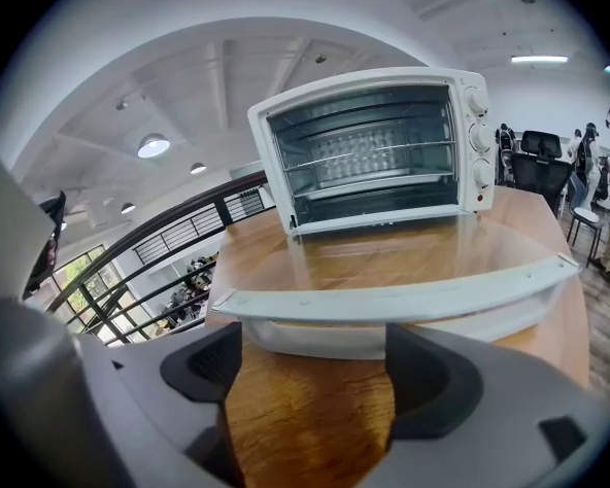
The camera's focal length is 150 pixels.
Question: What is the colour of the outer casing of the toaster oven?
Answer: White

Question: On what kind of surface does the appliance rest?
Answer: A brown wooden tabletop

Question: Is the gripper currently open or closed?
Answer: The gripper is open.

Question: Pick the farther one: point x=450, y=304 or the toaster oven at pixel x=374, y=142.
Answer: The toaster oven at pixel x=374, y=142

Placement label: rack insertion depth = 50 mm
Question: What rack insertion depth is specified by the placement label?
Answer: 50 mm

